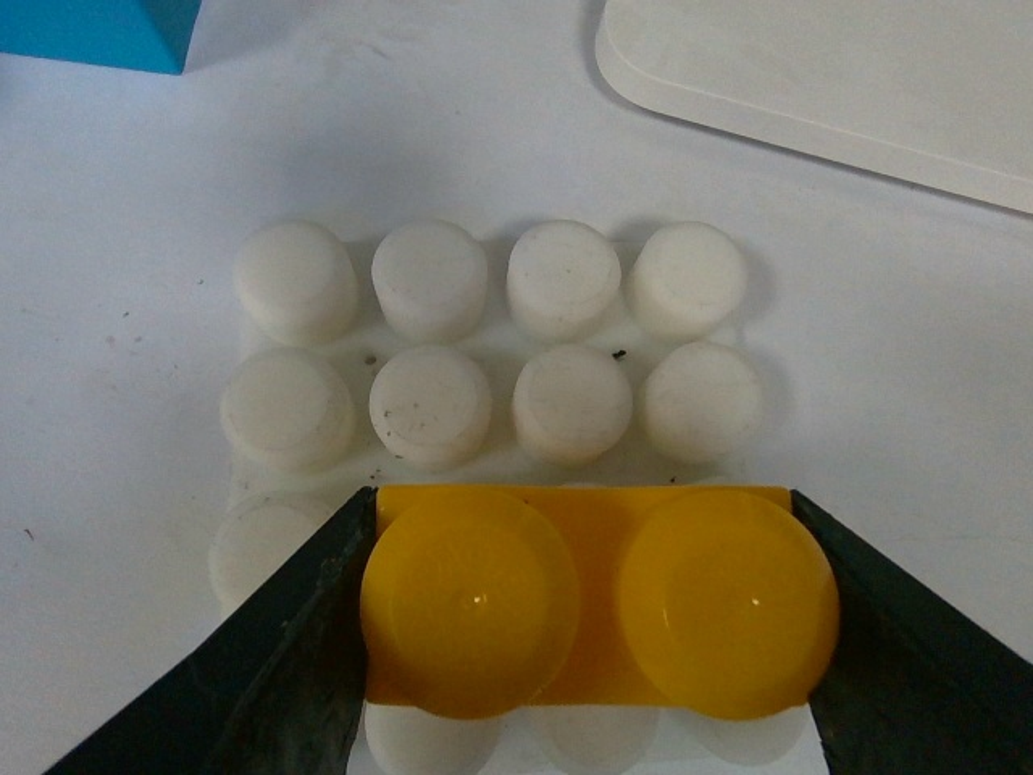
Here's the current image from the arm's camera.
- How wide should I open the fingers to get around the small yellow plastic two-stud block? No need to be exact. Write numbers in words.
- Three centimetres
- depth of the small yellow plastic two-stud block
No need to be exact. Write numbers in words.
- Seven centimetres
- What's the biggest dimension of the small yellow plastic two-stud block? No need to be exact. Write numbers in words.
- Six centimetres
